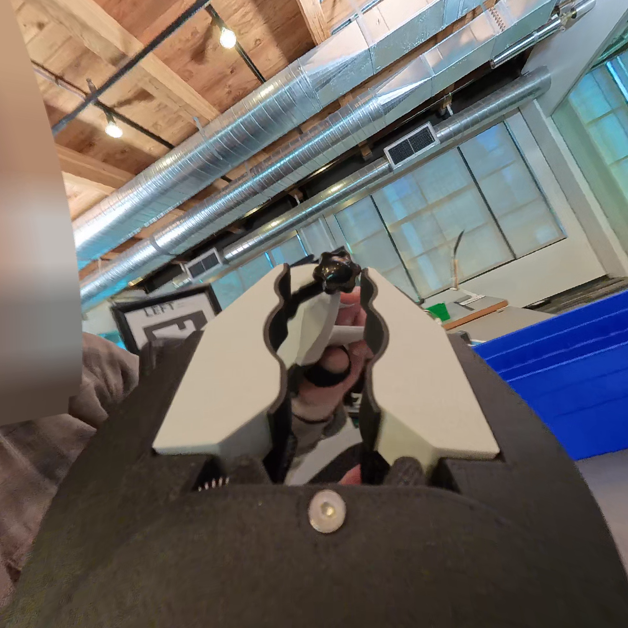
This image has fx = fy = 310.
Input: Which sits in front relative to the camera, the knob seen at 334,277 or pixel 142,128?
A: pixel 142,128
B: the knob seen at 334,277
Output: B: the knob seen at 334,277
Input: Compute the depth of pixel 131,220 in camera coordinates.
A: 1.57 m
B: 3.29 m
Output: B: 3.29 m
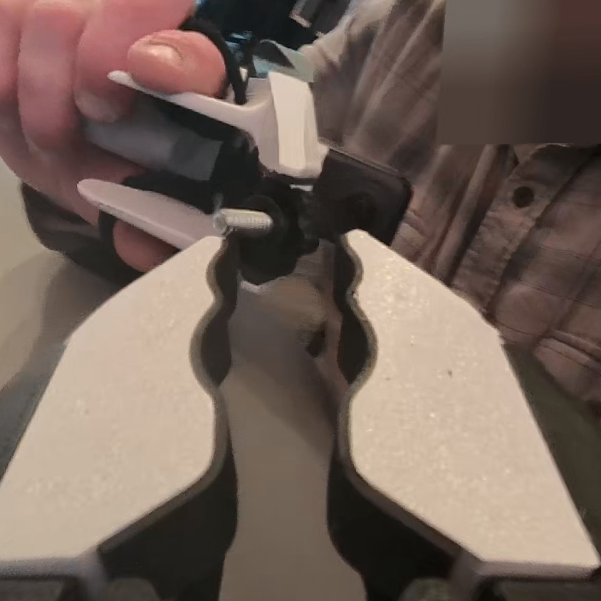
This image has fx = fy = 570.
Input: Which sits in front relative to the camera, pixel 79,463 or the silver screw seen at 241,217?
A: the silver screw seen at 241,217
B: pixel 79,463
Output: B: pixel 79,463
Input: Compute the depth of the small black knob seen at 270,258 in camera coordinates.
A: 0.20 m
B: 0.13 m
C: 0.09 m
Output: B: 0.13 m
